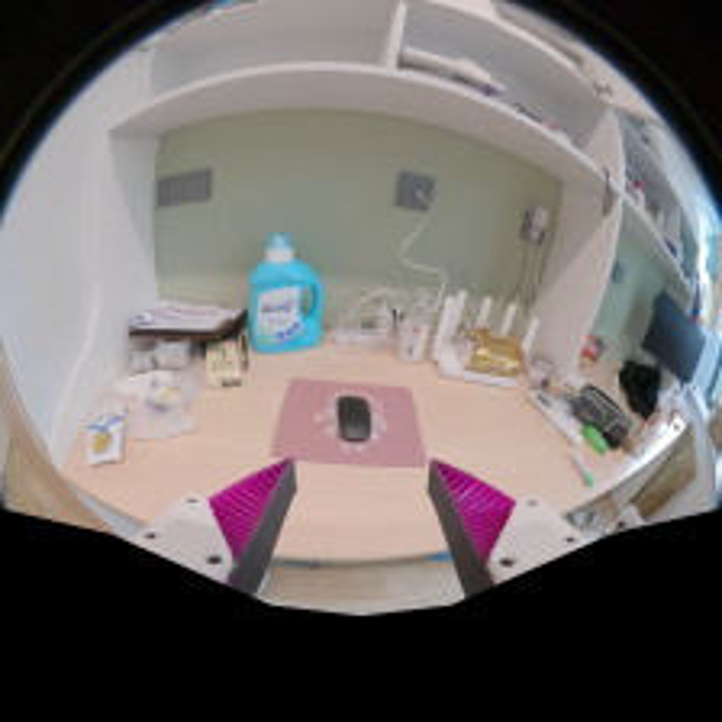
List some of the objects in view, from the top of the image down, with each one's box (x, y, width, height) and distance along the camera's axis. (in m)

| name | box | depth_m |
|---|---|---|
| white coiled cable | [329, 190, 119, 161] | 0.753 |
| blue detergent bottle | [248, 232, 78, 123] | 0.622 |
| clear plastic bottle | [400, 287, 35, 74] | 0.641 |
| gold plastic package | [467, 329, 58, 48] | 0.635 |
| clear plastic bag | [103, 358, 100, 84] | 0.401 |
| pink mouse pad | [271, 377, 154, 90] | 0.480 |
| black computer mouse | [338, 396, 33, 46] | 0.519 |

